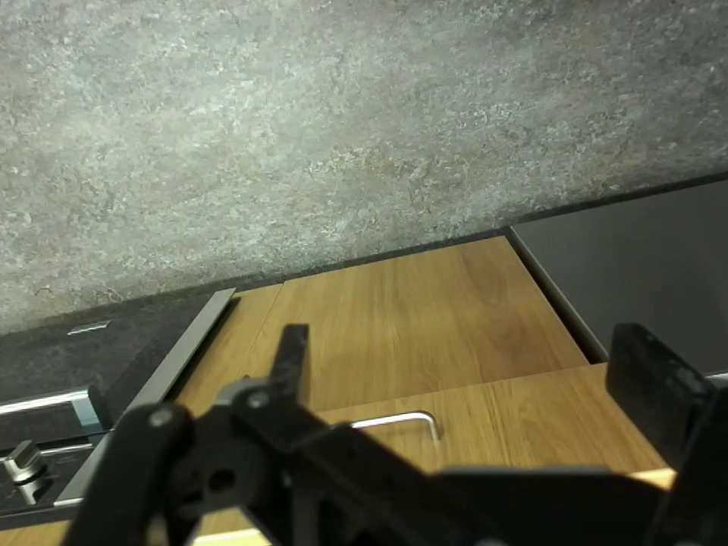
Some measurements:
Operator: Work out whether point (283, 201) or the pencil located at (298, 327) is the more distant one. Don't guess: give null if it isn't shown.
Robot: null
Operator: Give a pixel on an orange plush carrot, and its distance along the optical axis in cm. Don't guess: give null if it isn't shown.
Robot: null
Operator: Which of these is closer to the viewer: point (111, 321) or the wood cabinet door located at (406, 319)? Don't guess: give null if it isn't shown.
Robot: wood cabinet door located at (406, 319)
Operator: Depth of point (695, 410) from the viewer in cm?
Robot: 12.4
